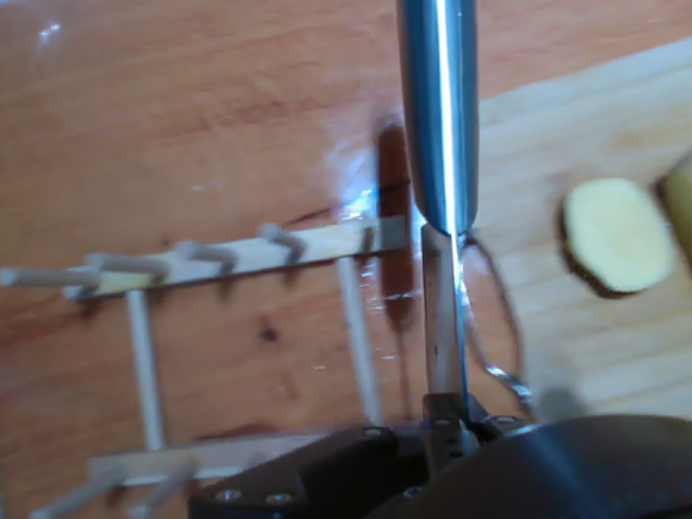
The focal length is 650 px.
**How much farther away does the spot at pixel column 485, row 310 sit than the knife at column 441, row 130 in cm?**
Approximately 21.0 cm

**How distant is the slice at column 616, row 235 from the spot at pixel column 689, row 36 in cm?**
Approximately 14.0 cm

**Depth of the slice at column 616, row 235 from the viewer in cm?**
Approximately 36.0 cm

